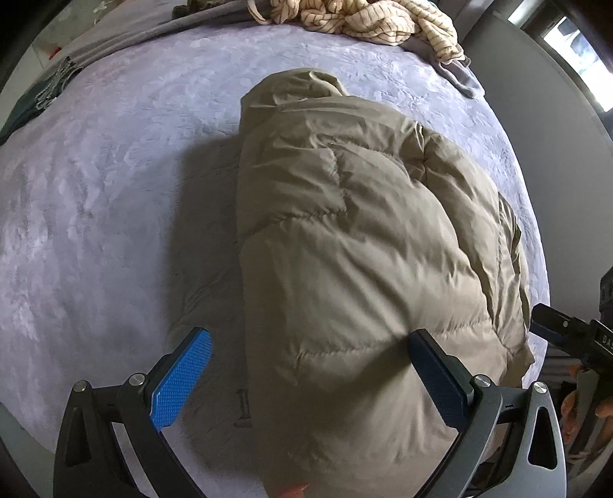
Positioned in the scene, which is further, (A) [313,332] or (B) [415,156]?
(B) [415,156]

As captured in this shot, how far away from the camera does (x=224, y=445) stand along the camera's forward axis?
0.16 m

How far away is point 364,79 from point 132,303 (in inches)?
18.48

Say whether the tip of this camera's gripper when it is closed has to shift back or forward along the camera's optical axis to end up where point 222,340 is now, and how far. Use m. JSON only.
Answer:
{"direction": "forward", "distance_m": 0.060}

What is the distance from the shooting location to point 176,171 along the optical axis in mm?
227

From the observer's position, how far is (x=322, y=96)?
16.2cm

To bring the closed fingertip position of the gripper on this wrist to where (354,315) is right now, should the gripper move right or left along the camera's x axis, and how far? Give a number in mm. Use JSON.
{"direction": "right", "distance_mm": 21}

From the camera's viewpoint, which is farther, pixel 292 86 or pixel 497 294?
pixel 292 86

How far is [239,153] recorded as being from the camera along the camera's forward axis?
0.794ft

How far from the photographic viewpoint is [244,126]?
179mm

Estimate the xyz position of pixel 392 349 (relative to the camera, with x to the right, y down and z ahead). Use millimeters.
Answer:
(40, 42, 103)

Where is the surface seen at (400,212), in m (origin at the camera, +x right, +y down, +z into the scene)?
(0.048, -0.026, 0.116)

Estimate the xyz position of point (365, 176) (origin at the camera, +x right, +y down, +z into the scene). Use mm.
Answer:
(32, -48, 125)

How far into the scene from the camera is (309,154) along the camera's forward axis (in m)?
0.13

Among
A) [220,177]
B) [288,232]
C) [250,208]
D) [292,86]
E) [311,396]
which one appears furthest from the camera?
[220,177]

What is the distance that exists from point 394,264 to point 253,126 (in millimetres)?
157

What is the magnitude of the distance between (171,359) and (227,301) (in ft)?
0.41

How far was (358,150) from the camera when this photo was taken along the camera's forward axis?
0.442 feet

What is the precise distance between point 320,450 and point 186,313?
16.4 centimetres

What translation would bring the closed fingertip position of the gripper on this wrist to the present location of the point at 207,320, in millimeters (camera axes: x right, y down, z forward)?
(-90, 18, 63)

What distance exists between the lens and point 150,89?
0.823 ft

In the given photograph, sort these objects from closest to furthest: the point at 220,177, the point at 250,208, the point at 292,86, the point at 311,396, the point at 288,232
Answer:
the point at 311,396, the point at 288,232, the point at 250,208, the point at 292,86, the point at 220,177

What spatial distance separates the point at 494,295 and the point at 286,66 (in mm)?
422

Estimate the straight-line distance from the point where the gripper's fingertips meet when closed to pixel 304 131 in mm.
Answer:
121

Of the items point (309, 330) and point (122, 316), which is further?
point (122, 316)

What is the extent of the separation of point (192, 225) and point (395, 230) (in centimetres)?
19.1

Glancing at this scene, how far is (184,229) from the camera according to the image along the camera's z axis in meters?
0.21
